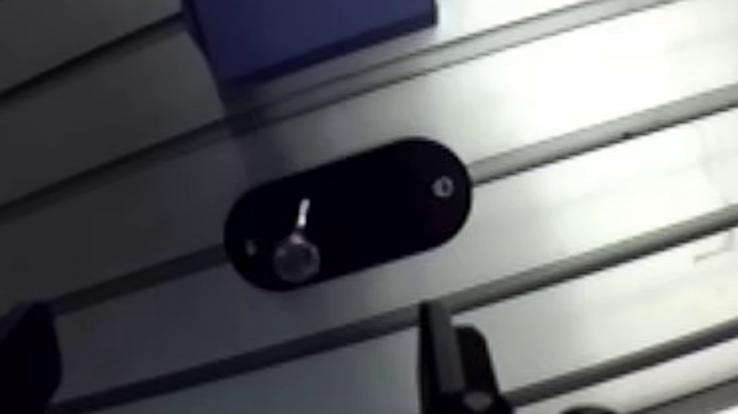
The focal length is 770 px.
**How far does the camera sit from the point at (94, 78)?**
31.9 cm

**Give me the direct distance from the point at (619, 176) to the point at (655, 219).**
2.5 cm

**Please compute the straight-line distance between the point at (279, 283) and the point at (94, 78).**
12.2 cm

